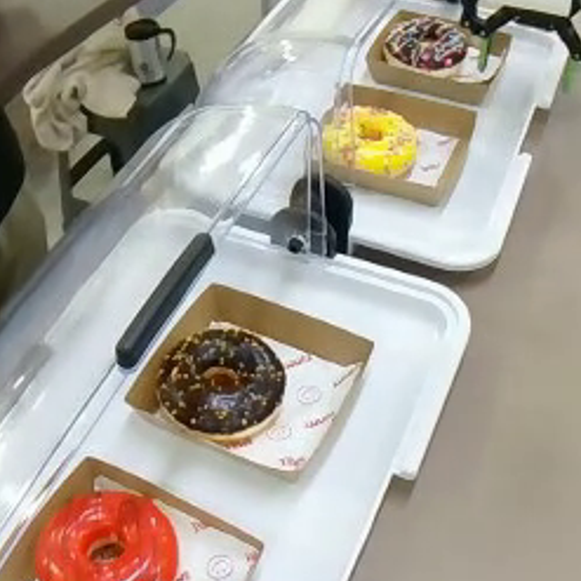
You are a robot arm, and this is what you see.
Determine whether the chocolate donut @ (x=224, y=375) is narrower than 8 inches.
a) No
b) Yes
b

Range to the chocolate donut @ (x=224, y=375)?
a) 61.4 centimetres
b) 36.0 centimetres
a

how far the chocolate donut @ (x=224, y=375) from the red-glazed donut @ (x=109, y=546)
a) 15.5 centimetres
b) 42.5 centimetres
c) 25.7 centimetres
a

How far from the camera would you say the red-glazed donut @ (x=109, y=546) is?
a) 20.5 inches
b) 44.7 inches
a

